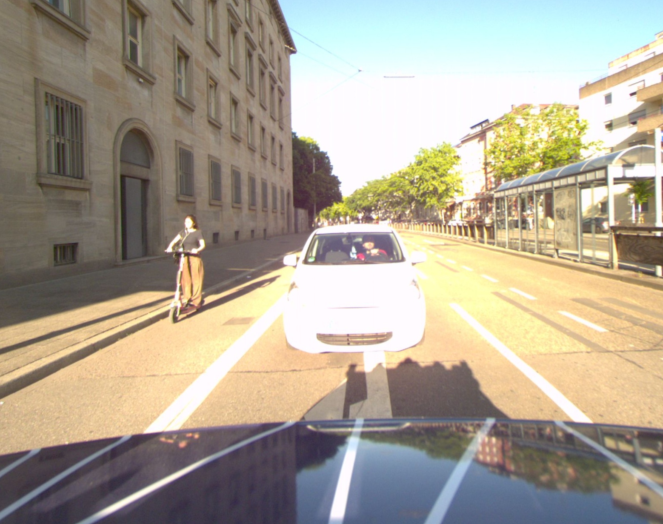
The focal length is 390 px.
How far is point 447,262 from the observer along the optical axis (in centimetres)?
1378

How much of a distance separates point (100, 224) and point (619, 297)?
510 inches

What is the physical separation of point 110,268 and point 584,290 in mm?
12508

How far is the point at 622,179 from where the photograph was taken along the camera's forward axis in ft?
28.6

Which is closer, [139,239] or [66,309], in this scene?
[66,309]

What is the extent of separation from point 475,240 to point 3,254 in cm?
2137

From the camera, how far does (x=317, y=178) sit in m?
53.6

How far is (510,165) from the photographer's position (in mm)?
38122

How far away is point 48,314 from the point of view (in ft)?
23.9

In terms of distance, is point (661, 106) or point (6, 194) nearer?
point (6, 194)

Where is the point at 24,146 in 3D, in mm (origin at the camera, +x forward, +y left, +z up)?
(8899, 6732, 2580)

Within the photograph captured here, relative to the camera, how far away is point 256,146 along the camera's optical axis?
27172mm

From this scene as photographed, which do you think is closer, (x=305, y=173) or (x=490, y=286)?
(x=490, y=286)

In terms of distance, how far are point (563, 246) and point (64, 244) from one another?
45.1ft

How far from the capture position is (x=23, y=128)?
8.89 metres

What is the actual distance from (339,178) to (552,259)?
165 feet

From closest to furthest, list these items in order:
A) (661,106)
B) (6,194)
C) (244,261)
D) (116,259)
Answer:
1. (6,194)
2. (116,259)
3. (244,261)
4. (661,106)

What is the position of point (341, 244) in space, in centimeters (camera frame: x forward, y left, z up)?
(559, -16, 26)

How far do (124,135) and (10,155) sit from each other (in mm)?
4059

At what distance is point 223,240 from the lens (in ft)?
68.9

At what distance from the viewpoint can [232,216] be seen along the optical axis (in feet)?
73.7

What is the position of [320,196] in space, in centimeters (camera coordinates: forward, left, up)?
(6121, 152, 1052)

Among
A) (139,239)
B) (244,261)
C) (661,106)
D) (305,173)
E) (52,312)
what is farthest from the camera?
(305,173)
